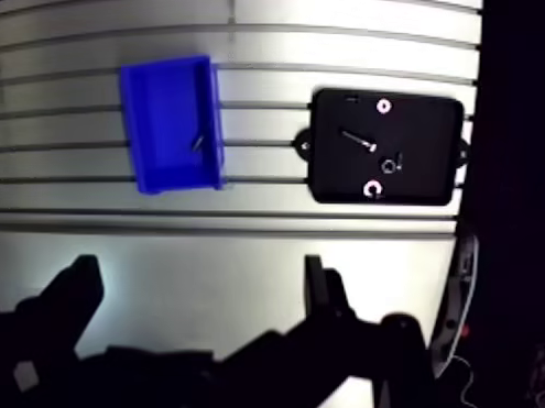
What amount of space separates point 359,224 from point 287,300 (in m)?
0.155

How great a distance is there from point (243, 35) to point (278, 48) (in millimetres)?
46

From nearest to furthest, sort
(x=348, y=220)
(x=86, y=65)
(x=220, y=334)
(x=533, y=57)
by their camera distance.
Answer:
1. (x=86, y=65)
2. (x=348, y=220)
3. (x=220, y=334)
4. (x=533, y=57)

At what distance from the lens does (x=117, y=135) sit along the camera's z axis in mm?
538

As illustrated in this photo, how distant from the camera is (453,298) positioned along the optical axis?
61.9cm

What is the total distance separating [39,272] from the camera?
23.59 inches

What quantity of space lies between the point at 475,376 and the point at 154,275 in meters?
2.003

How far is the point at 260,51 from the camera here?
501mm

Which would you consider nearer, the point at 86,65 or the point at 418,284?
the point at 86,65

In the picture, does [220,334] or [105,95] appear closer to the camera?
[105,95]

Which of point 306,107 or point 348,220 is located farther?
point 348,220

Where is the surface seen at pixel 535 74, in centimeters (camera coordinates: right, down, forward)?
(103.7, -52.2, 137.5)

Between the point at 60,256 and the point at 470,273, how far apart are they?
2.084 feet

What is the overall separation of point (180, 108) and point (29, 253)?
0.344 meters

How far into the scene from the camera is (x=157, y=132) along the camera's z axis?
533mm

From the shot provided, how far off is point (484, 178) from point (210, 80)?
1.419m

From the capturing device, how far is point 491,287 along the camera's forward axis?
5.643 feet

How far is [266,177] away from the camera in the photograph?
22.26 inches

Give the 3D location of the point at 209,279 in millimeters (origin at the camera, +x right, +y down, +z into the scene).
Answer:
(-92, 111, 609)

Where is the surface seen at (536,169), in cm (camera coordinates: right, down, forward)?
(111.0, -15.1, 152.0)

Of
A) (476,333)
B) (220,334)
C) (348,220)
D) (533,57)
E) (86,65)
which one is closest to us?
(86,65)

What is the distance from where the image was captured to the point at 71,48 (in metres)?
0.493

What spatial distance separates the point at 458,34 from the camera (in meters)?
0.487
